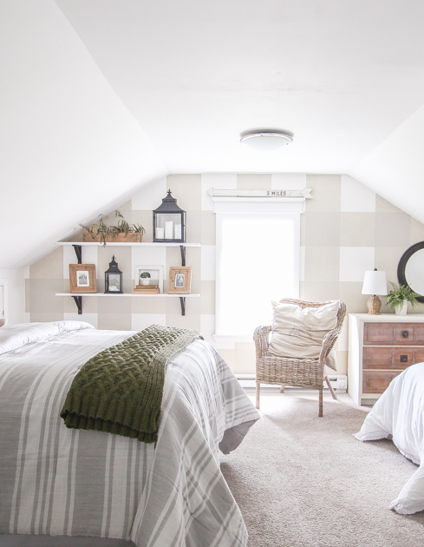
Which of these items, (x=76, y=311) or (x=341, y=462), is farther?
(x=76, y=311)

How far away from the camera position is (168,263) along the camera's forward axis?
518cm

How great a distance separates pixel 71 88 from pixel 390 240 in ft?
11.6

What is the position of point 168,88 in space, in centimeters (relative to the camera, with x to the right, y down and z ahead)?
(-25, -106, 298)

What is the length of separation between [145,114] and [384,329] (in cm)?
271

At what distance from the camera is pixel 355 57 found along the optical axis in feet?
8.22

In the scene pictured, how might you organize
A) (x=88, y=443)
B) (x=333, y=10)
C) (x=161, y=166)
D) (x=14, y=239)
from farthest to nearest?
(x=161, y=166)
(x=14, y=239)
(x=333, y=10)
(x=88, y=443)

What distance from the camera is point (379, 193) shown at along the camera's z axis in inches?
197

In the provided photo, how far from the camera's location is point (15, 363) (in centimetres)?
192

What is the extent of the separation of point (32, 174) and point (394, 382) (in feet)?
9.08

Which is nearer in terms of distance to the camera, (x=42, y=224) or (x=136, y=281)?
(x=42, y=224)

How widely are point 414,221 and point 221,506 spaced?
421 centimetres

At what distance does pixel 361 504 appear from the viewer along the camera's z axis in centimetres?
241

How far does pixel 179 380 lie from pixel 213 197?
11.4 ft

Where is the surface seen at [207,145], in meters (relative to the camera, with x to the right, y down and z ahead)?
(-0.03, -1.05, 4.16)

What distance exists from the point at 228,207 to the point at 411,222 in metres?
1.89

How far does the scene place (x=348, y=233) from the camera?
16.7 feet

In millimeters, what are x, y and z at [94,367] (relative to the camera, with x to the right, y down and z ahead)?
(-444, 357, 1841)

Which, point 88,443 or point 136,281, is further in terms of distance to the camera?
point 136,281

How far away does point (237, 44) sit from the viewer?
2.39m

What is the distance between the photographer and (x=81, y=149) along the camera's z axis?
3482 millimetres

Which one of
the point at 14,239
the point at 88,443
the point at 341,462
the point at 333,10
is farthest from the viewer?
the point at 14,239

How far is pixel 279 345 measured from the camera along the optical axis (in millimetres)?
4466
